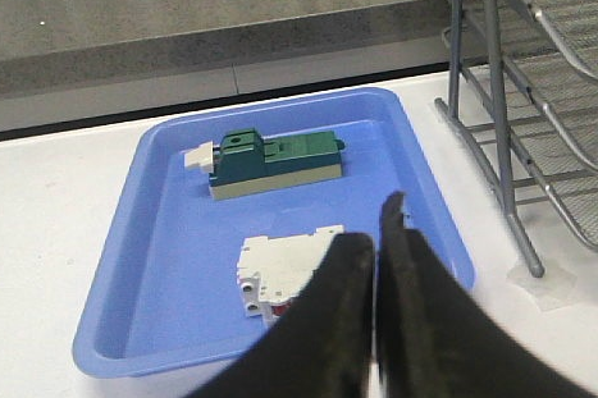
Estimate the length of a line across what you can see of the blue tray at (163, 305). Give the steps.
Actual size ≈ 26.6 cm
Edge pixels: (97, 270), (429, 171)
Apparent size = √((429 - 97)² + (270 - 171)²) = 346 px
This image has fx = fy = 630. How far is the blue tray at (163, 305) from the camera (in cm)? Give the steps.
Distance = focal length × actual size / apparent size = 630 × 26.6 / 346 = 48.4 cm
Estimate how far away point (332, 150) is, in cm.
57.1
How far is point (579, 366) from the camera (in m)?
0.384
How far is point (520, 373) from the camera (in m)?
0.070
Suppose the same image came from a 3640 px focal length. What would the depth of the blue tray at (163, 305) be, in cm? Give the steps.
Distance = focal length × actual size / apparent size = 3640 × 26.6 / 346 = 279.8 cm
